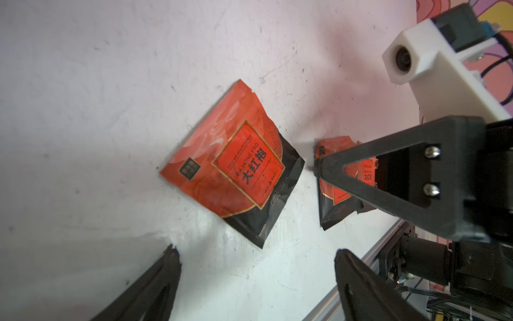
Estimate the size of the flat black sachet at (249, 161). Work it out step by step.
Physical size ≈ 7.6 cm
Edges: (211, 210), (276, 127)
Size in the image = sqrt((276 - 211)^2 + (210 - 127)^2) = 105 px
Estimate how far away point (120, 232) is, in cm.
8.3
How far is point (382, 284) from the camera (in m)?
0.07
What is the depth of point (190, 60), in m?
0.10
